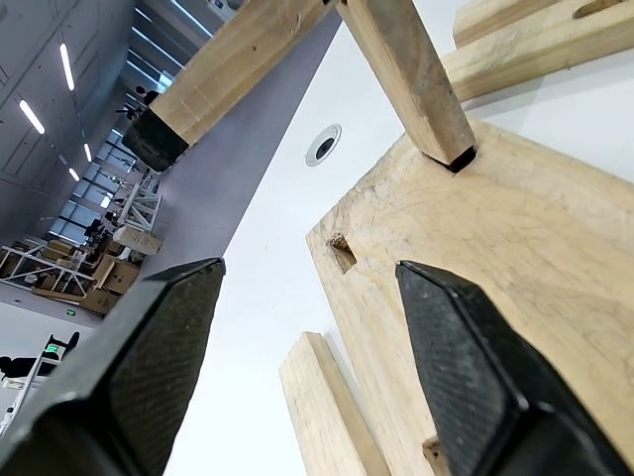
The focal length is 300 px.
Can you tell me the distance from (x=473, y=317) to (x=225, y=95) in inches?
5.20

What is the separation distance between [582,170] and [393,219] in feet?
0.29

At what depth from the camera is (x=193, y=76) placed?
130 mm

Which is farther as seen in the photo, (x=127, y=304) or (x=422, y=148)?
(x=422, y=148)

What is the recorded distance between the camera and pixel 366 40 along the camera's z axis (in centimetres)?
14.6

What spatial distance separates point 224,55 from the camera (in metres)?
0.13

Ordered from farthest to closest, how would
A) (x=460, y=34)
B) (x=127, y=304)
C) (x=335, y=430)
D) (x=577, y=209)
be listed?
(x=460, y=34) > (x=335, y=430) > (x=577, y=209) > (x=127, y=304)

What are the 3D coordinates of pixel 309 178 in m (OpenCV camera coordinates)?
(-0.008, -0.089, 0.353)

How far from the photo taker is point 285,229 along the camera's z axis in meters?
0.34

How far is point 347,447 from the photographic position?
0.15m

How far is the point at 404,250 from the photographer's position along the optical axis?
0.551ft

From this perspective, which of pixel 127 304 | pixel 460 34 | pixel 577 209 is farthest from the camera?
pixel 460 34

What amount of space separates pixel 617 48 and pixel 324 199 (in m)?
0.22

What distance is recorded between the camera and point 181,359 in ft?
0.24

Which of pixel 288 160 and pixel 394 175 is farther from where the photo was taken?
pixel 288 160

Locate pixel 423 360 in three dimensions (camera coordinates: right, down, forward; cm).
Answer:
(2.9, 2.9, 8.2)

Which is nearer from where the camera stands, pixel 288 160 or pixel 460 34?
pixel 460 34

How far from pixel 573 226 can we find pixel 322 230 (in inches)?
6.18

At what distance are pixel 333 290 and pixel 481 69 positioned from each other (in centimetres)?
17.1

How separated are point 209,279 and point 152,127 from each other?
0.10m

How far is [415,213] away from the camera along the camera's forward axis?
0.17 meters

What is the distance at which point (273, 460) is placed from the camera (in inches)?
8.07

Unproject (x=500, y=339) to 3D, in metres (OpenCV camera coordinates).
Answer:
(0.035, 0.016, 0.057)
